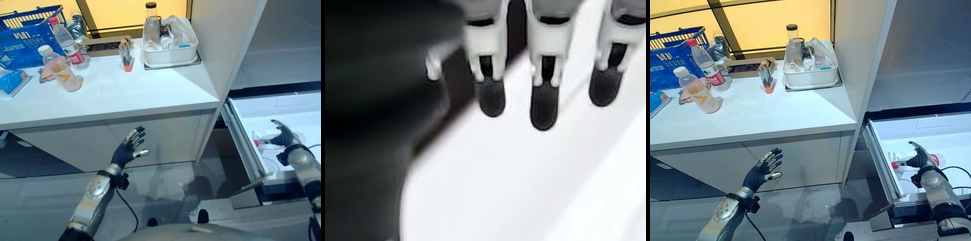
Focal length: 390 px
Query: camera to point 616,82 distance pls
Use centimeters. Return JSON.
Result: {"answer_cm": 16.3}
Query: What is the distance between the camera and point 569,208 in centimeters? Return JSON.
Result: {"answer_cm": 35.6}
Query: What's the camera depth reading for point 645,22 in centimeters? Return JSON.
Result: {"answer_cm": 12.9}
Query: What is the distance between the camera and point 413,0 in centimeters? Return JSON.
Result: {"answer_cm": 5.7}
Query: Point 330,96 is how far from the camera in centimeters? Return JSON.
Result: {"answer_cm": 5.4}
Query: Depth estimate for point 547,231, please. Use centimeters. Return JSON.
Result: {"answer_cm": 34.6}
